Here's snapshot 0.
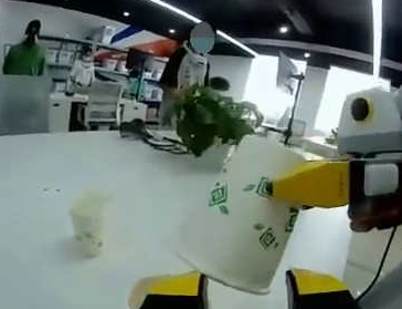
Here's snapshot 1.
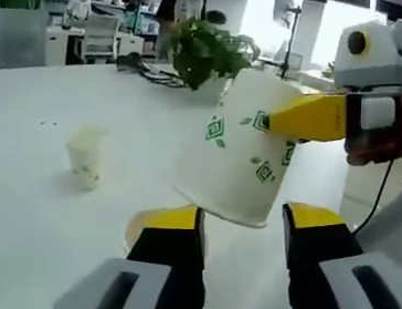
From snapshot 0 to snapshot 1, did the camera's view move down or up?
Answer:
down
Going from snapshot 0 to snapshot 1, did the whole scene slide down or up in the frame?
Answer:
up
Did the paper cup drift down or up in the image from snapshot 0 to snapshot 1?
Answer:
up
